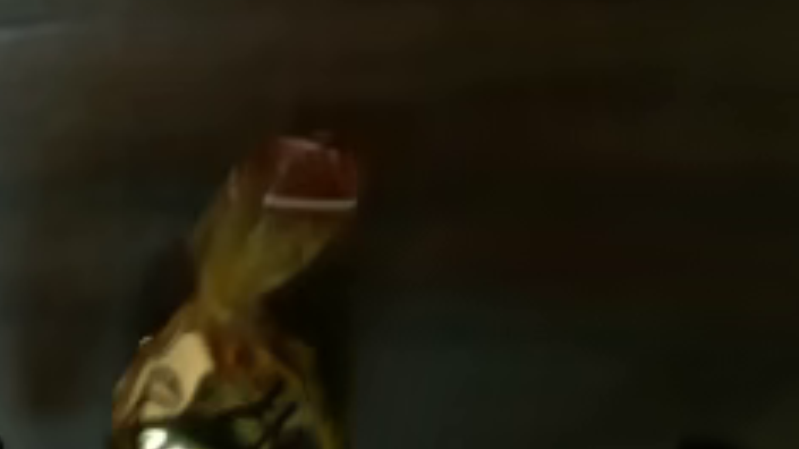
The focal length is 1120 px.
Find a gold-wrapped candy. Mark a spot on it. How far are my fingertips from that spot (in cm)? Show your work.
Where the fingertips would meet: pixel (354, 441), depth ≈ 9.9 cm
Gold-wrapped candy: pixel (239, 413), depth ≈ 9.4 cm
Forward = object depth - fingertip depth = 9.4 - 9.9 = -0.5 cm
Right of the fingertips ≈ -1.0 cm
Down from the fingertips ≈ -0.4 cm
Straight-line distance = sqrt(forward^2 + right^2 + down^2) = sqrt((-0.5)^2 + (-1.0)^2 + (-0.4)^2) = 1.2 cm
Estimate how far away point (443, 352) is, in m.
0.104
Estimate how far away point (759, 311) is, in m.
0.105
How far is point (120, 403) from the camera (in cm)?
9.6
